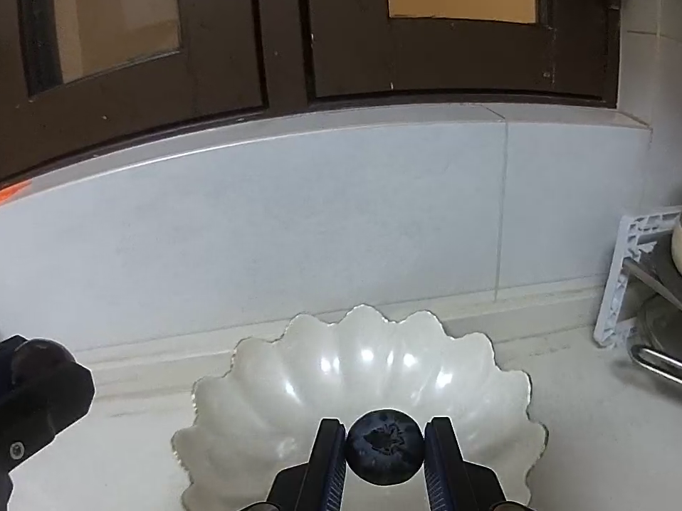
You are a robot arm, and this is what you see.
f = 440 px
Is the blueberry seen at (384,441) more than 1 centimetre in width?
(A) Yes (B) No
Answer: A
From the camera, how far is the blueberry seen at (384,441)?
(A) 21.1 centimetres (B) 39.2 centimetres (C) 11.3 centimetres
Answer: C
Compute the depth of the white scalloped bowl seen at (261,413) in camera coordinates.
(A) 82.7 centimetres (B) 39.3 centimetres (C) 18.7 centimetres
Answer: B
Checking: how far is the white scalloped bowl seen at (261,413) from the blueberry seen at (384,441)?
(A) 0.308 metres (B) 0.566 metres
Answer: A
